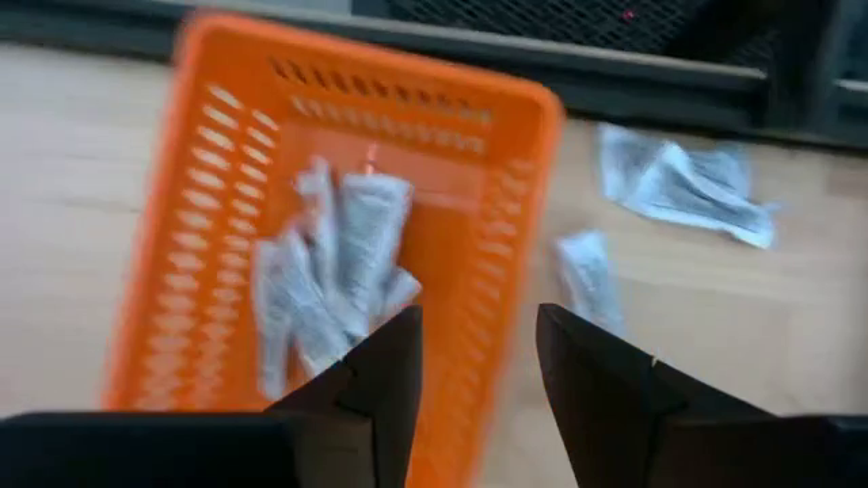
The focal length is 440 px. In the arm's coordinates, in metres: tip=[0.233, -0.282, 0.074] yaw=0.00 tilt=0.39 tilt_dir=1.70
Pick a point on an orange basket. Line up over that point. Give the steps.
Orange basket: pixel (437, 244)
Spot straight below the gripper: (471, 301)
Gap right in the picture: about -0.013 m
Gap up in the picture: about 0.021 m
Picture right, in the arm's axes = (cos(yaw), sin(yaw)) = (cos(0.00), sin(0.00)) = (1.000, 0.000)
Picture up, in the arm's axes = (-sin(yaw), cos(yaw)) = (0.000, 1.000)
Move = gap right * picture right + gap up * picture up = -0.013 * (1.000, 0.000) + 0.021 * (0.000, 1.000) = (-0.013, 0.021) m
Goal = tip + move = (0.233, -0.282) + (-0.013, 0.021) = (0.220, -0.261) m
Length of the move = sqrt((-0.013)^2 + 0.021^2) = 0.025 m
Already lined up (within 0.02 m)? 0.025 >= 0.02, so no
